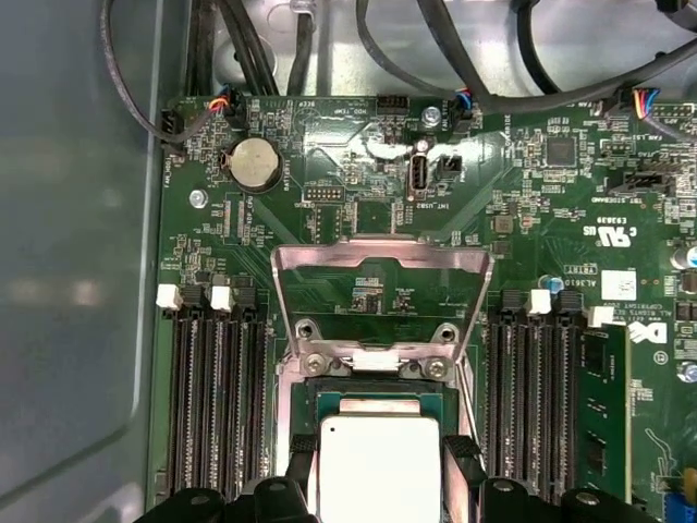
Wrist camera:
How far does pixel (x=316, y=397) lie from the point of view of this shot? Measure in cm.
Close to 15.6 centimetres.
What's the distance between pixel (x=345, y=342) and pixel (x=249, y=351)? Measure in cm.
approx 3.8 centimetres
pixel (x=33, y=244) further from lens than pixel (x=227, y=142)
no
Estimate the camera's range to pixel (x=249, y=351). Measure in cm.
17.1 centimetres from the camera.
